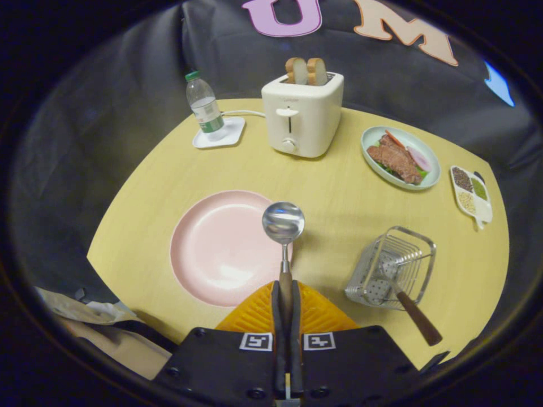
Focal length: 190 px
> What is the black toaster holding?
The toaster is actually white, and it has slices of bread sticking out of the top.
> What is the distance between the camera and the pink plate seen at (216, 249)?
It's about 11.7in away.
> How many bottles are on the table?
Just one.
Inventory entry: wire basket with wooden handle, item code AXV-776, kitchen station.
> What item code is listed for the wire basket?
AXV-776
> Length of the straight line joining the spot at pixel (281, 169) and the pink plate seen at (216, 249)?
Best guess: 8.6in.
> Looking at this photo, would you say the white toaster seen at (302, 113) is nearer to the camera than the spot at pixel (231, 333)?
Nope
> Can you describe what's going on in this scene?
A gripper is holding a metal ladle or spoon with a dark handle over a yellow table. Around it are a plate, a kitchen appliance, a bottle, a wire basket, a dish of food and a small divided dish. Dark fabric hangs behind the table, with some colourful letter shapes on it.
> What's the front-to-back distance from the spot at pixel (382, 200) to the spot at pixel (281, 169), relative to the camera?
2.8in, approximately.
